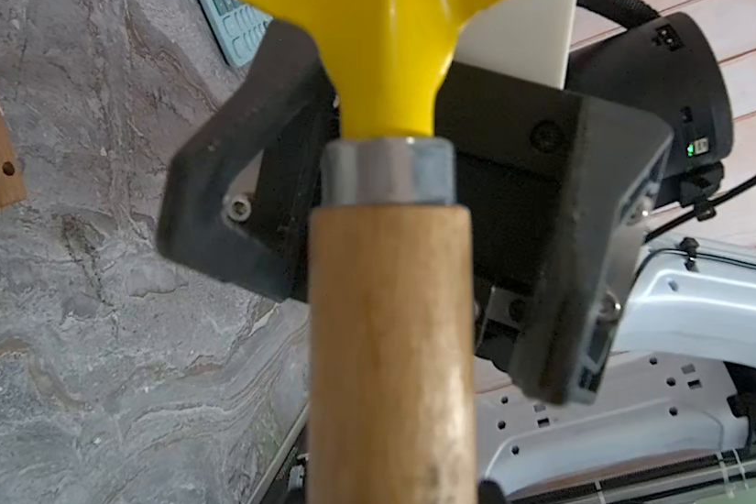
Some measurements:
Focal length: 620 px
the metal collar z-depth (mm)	76
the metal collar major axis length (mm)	17
